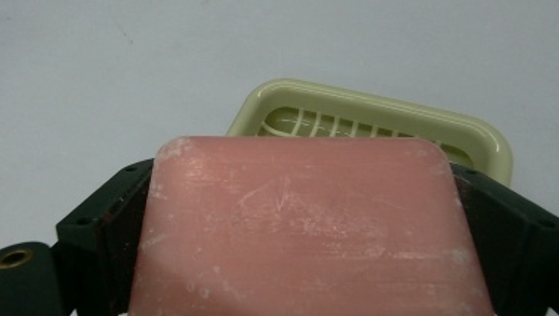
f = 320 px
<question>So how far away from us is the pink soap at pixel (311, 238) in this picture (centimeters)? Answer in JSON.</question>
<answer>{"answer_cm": 6.4}</answer>
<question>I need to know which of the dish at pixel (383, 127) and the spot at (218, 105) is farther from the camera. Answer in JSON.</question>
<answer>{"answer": "spot at (218, 105)"}</answer>
